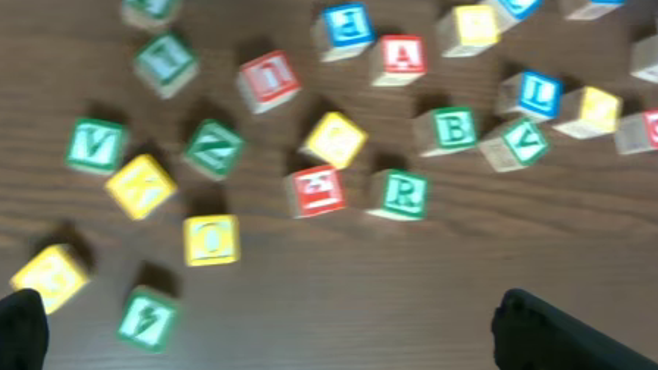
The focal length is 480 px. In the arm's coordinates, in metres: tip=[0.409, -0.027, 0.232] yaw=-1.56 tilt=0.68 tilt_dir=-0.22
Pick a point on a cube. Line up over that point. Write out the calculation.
Cube: at (150, 316)
Where the gripper would land: (201, 267)
Offset right in the picture ≈ -0.031 m
Offset up in the picture ≈ -0.028 m
Picture right, in the arm's axes = (cos(yaw), sin(yaw)) = (cos(-1.56), sin(-1.56)) = (0.011, -1.000)
Picture up, in the arm's axes = (-sin(yaw), cos(yaw)) = (1.000, 0.011)
Move = offset right * picture right + offset up * picture up = -0.031 * (0.011, -1.000) + (-0.028) * (1.000, 0.011) = (-0.028, 0.031) m
New position = tip + move = (0.409, -0.027) + (-0.028, 0.031) = (0.381, 0.004) m
Distance to move = sqrt((-0.028)^2 + 0.031^2) = 0.042 m
Lined up before moving (within 0.02 m)? 0.042 >= 0.02, so no
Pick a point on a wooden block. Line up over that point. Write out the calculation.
Wooden block: at (52, 273)
Where the gripper would land: (201, 267)
Offset right in the picture ≈ -0.089 m
Offset up in the picture ≈ -0.003 m
Picture right, in the arm's axes = (cos(yaw), sin(yaw)) = (cos(-1.56), sin(-1.56)) = (0.011, -1.000)
Picture up, in the arm's axes = (-sin(yaw), cos(yaw)) = (1.000, 0.011)
Move = offset right * picture right + offset up * picture up = -0.089 * (0.011, -1.000) + (-0.003) * (1.000, 0.011) = (-0.004, 0.089) m
New position = tip + move = (0.409, -0.027) + (-0.004, 0.089) = (0.405, 0.062) m
Distance to move = sqrt((-0.004)^2 + 0.089^2) = 0.089 m
Lined up before moving (within 0.02 m)? 0.089 >= 0.02, so no
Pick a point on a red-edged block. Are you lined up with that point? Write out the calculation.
Red-edged block: at (313, 185)
Where the gripper would land: (201, 267)
Offset right in the picture ≈ 0.070 m
Offset up in the picture ≈ 0.054 m
Picture right, in the arm's axes = (cos(yaw), sin(yaw)) = (cos(-1.56), sin(-1.56)) = (0.011, -1.000)
Picture up, in the arm's axes = (-sin(yaw), cos(yaw)) = (1.000, 0.011)
Move = offset right * picture right + offset up * picture up = 0.070 * (0.011, -1.000) + 0.054 * (1.000, 0.011) = (0.055, -0.069) m
New position = tip + move = (0.409, -0.027) + (0.055, -0.069) = (0.464, -0.096) m
Distance to move = sqrt(0.055^2 + (-0.069)^2) = 0.088 m
Lined up (within 0.02 m)? 0.088 >= 0.02, so no
